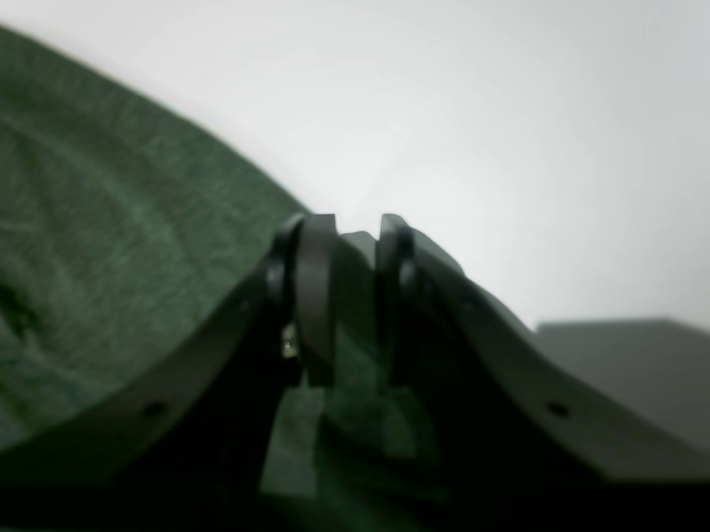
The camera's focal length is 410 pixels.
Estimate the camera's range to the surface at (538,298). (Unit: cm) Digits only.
11.7
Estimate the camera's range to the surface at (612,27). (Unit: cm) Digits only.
11.1
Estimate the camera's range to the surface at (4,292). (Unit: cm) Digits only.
18.2
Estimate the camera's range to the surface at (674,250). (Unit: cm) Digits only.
10.5
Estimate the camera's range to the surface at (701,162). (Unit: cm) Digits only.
10.3
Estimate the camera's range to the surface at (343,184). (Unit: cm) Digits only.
13.6
